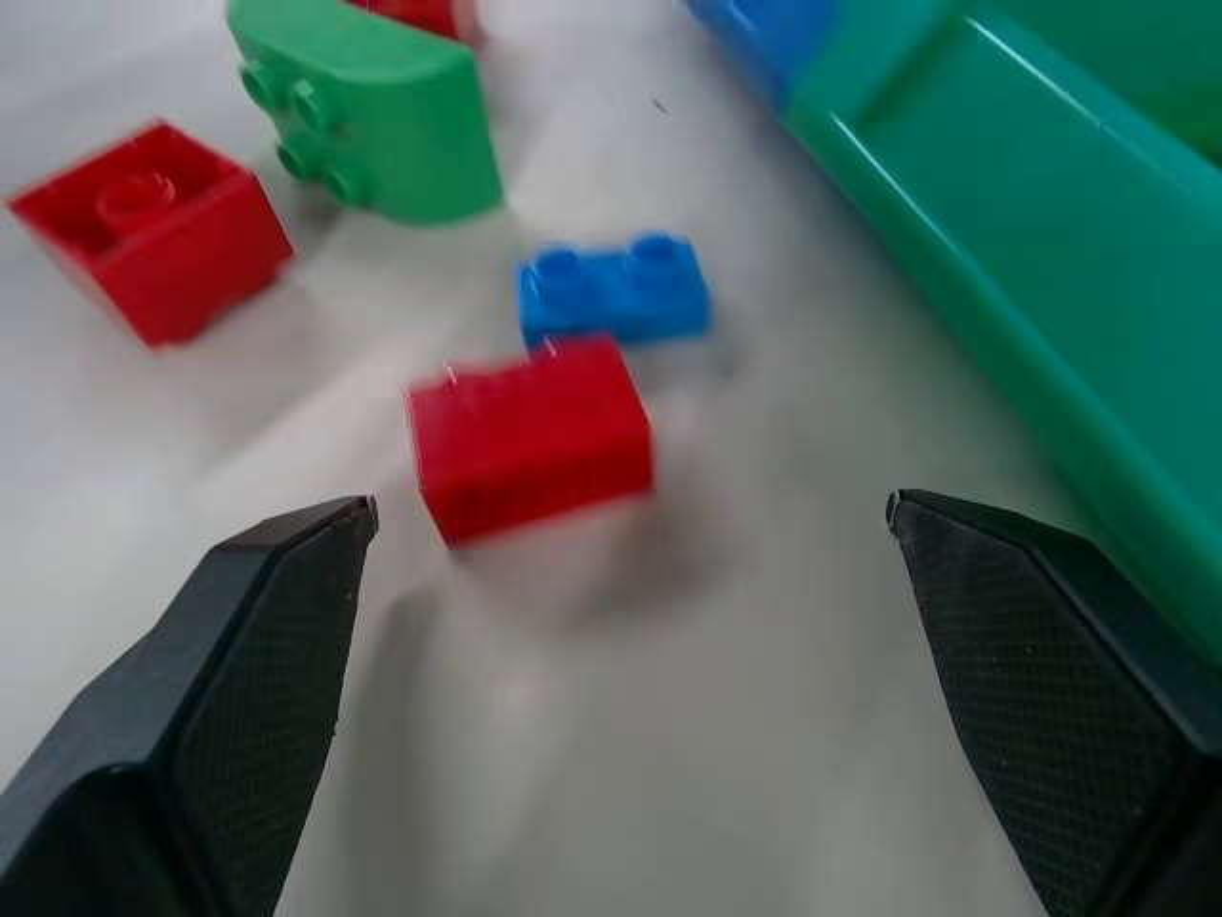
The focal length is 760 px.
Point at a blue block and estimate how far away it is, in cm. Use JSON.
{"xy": [642, 291], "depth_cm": 12.8}
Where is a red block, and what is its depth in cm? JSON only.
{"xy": [163, 228], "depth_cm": 12.4}
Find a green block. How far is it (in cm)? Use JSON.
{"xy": [371, 100], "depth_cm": 13.6}
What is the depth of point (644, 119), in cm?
17.3
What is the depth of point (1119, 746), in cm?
6.0
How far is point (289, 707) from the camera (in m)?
0.072
